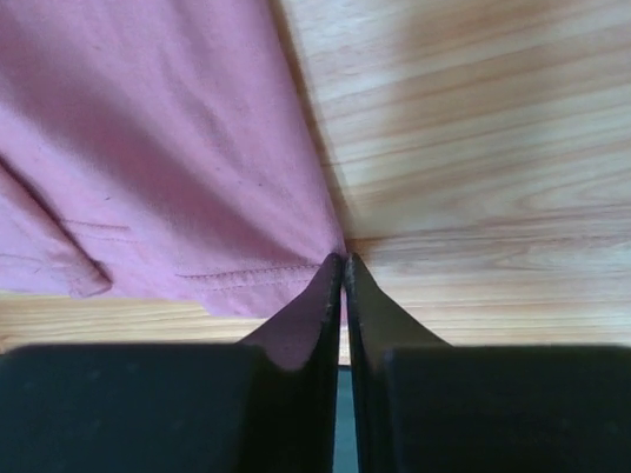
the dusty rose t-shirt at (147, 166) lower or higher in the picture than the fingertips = higher
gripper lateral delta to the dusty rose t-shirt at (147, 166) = 6.4 centimeters to the left
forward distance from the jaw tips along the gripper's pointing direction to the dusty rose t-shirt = 2.5 centimeters
